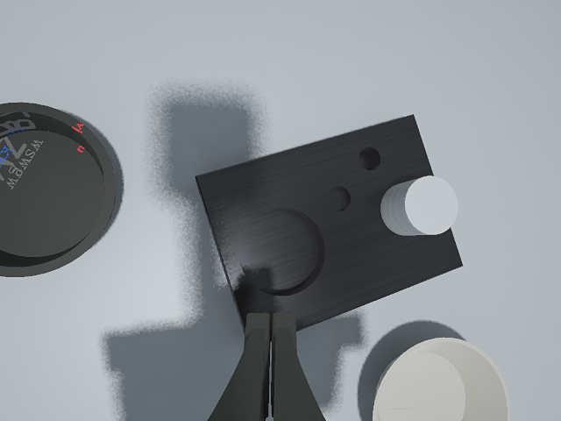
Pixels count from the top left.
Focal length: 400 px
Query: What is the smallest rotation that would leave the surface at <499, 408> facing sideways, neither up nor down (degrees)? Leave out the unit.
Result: 27
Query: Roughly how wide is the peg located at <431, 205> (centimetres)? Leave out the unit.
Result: 2.4
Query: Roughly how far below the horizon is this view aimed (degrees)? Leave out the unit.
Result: 77
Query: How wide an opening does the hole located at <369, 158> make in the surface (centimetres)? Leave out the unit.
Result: 1.1
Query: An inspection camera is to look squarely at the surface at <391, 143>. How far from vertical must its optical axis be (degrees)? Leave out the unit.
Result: 0
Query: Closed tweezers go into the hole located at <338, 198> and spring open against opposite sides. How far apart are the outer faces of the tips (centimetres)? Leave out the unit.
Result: 1.1
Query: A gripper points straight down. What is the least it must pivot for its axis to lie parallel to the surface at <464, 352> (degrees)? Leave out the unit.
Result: 28
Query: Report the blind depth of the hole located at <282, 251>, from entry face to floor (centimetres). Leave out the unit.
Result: 1.0
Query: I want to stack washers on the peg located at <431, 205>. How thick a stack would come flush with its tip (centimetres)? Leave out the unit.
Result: 2.1
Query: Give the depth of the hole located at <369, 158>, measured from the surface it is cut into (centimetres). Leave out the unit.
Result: 0.8
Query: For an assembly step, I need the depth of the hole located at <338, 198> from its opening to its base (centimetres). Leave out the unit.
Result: 0.4
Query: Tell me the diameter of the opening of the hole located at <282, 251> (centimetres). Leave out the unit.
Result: 3.7
